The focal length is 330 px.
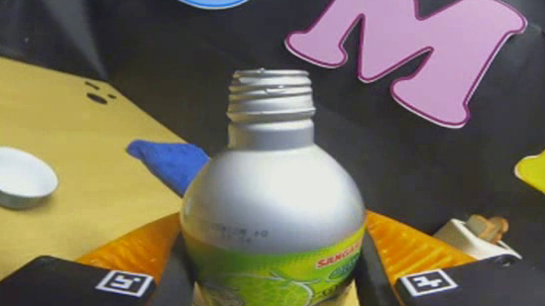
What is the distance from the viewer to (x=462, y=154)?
0.445 m

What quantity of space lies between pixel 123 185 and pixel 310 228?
1.207 feet

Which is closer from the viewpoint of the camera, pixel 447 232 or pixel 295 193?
pixel 295 193

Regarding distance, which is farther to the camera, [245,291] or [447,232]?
[447,232]

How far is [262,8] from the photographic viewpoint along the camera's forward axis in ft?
1.629

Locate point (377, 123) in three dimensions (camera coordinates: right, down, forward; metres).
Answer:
(0.167, -0.050, 0.483)

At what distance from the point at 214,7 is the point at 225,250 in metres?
0.555

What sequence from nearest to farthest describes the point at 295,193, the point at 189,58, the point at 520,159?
the point at 295,193
the point at 520,159
the point at 189,58

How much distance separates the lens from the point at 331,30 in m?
0.467

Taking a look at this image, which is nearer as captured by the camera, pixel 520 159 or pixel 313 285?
pixel 313 285

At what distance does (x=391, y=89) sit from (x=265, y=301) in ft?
1.429

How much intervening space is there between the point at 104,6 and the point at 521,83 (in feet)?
2.875

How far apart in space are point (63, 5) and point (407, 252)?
839mm

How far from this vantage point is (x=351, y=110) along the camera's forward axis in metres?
0.492

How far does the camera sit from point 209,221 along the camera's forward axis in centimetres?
9.5

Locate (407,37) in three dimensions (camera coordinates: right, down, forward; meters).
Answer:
(0.215, -0.198, 0.430)

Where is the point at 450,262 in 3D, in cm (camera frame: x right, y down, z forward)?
(6.1, 4.7, 9.3)

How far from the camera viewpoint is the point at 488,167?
0.434 metres

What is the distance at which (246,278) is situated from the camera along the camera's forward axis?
98mm

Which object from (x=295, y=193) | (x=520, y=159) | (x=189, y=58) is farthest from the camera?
(x=189, y=58)

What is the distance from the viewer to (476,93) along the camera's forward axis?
41.5cm

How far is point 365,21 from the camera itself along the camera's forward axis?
447mm

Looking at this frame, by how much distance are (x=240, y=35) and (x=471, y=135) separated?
17.45 inches
